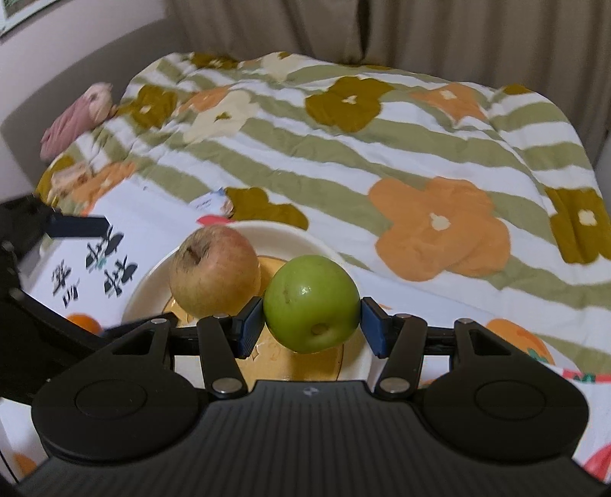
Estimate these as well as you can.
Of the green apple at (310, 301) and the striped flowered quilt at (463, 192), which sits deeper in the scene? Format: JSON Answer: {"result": "striped flowered quilt"}
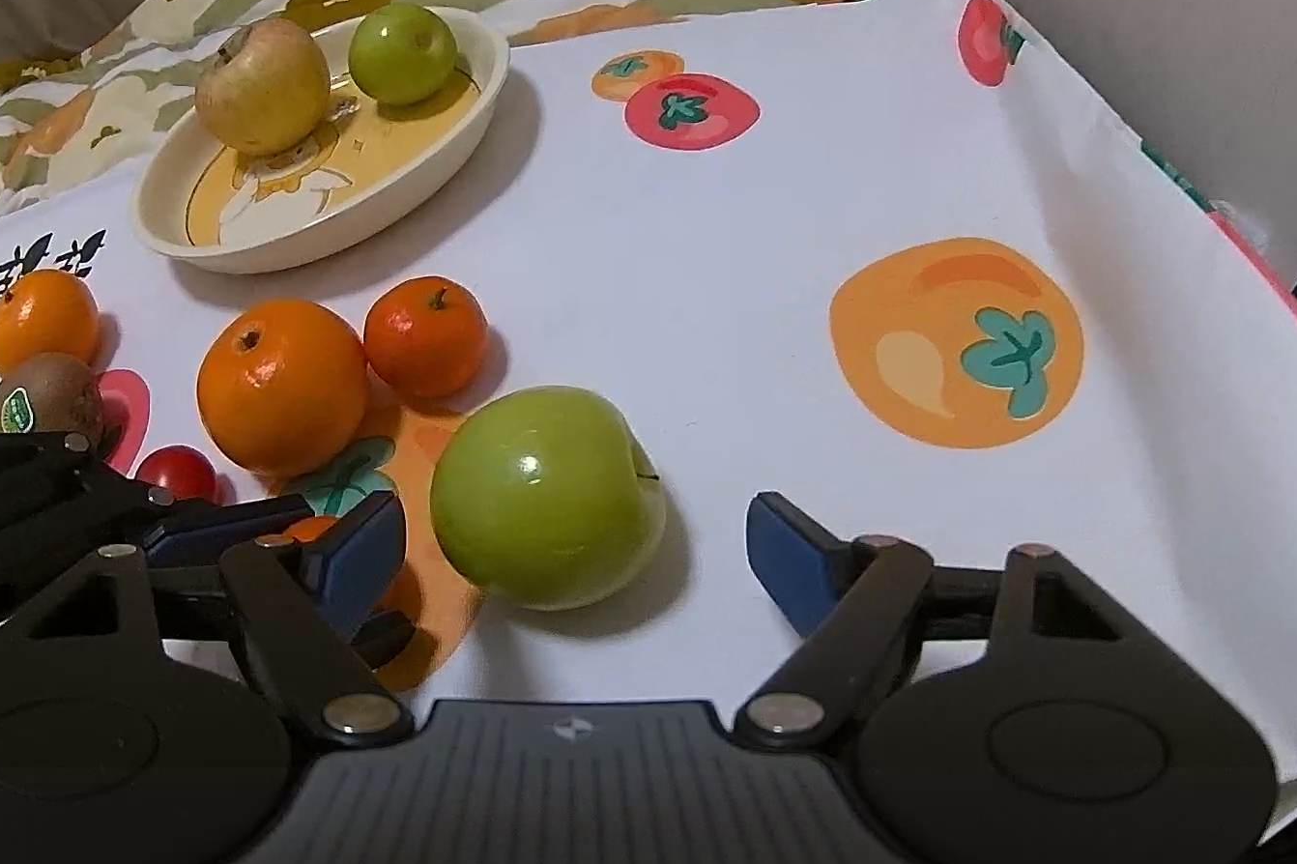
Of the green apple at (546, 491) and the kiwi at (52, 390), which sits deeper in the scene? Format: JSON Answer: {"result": "kiwi"}
